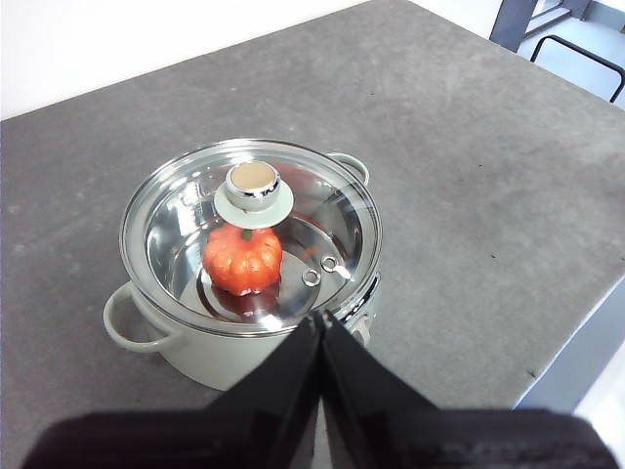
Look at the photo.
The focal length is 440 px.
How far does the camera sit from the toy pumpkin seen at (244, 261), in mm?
About 433mm.
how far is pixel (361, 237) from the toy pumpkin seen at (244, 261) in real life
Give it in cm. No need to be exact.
About 12cm.
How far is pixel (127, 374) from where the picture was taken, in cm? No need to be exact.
About 46cm.
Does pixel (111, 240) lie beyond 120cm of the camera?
Nope.
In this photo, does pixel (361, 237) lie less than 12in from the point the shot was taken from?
Nope.
